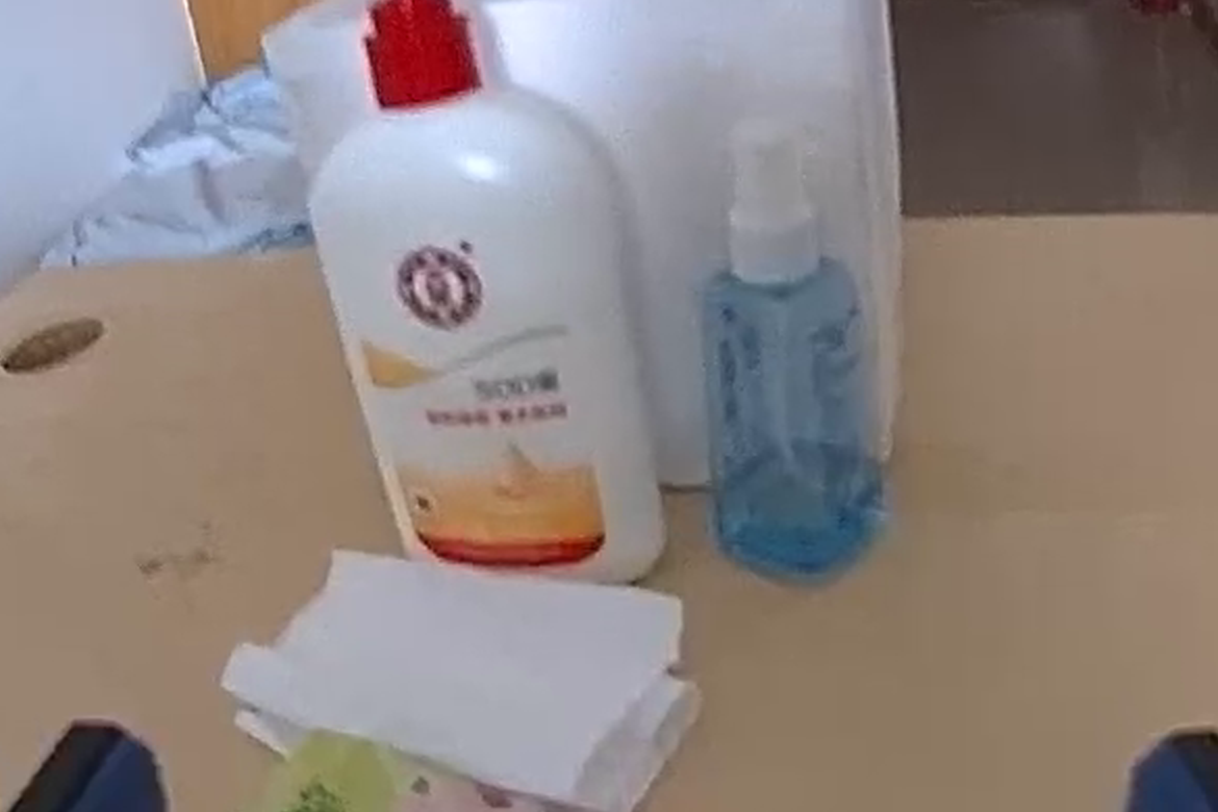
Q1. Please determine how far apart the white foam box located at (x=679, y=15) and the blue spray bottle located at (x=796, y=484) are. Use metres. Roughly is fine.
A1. The distance from the white foam box located at (x=679, y=15) to the blue spray bottle located at (x=796, y=484) is 0.13 m.

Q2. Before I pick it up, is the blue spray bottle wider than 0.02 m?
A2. Yes

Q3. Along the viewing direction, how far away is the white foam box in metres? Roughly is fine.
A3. The white foam box is at a depth of 0.32 m.

